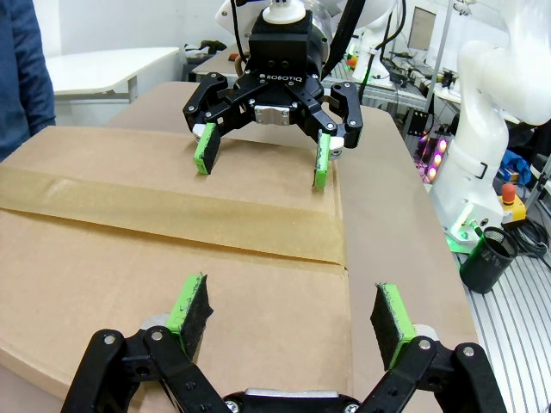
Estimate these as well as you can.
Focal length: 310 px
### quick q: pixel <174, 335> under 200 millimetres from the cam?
Yep.

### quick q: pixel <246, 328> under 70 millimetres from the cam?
Nope.

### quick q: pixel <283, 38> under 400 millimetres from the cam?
Yep.

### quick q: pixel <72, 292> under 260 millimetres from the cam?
Yep.

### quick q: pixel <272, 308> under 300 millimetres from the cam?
Yep.

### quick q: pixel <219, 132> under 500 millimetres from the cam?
Yep.

